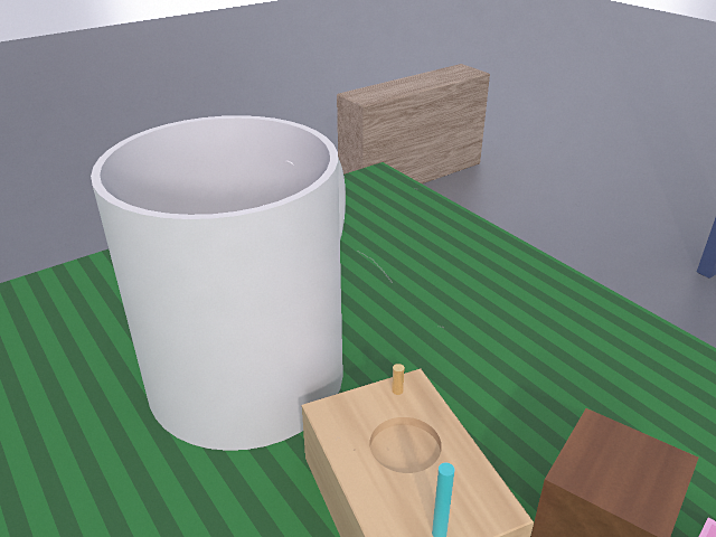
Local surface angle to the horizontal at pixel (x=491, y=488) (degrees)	0
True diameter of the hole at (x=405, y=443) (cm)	2.5
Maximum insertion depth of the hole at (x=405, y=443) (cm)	0.4
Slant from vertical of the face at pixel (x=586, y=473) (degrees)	90
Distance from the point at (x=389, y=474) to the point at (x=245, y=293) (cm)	7.8
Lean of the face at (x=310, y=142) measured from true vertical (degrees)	0
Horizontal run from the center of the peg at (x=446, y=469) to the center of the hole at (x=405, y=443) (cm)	3.6
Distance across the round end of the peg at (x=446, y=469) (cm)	0.5
